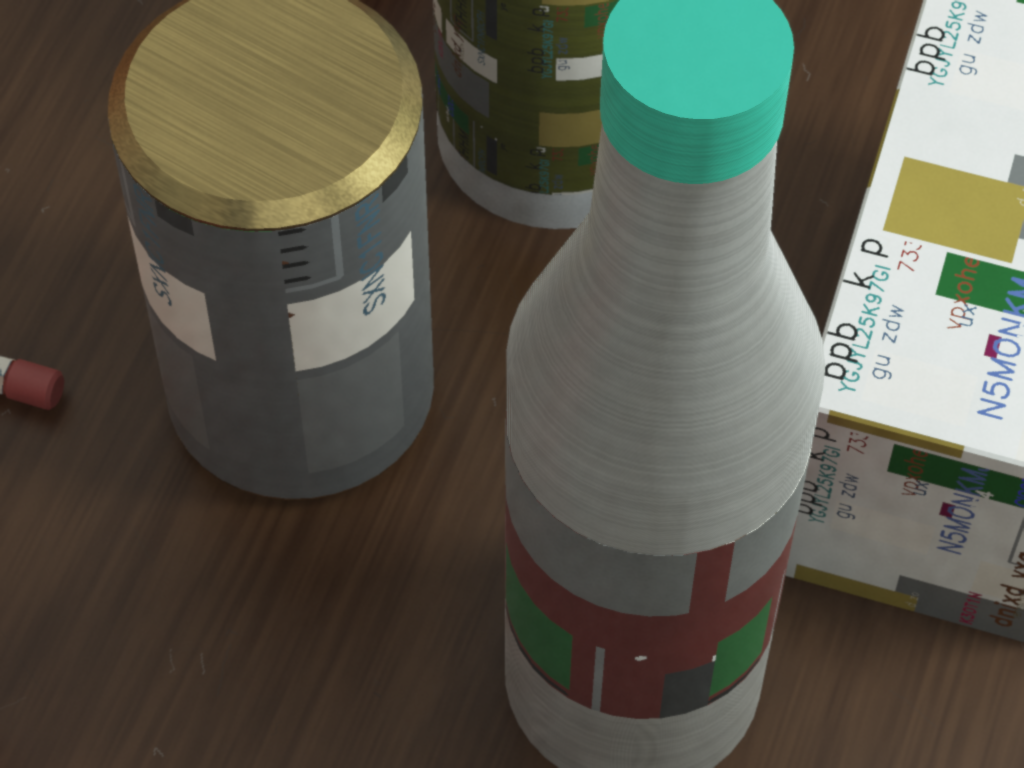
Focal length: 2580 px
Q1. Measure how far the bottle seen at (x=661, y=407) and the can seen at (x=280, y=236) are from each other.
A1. about 4.2 inches

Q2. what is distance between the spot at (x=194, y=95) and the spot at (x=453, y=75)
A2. about 4.5 inches

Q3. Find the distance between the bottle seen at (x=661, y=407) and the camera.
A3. about 18.0 inches

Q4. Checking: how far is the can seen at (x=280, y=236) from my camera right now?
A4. about 20.8 inches

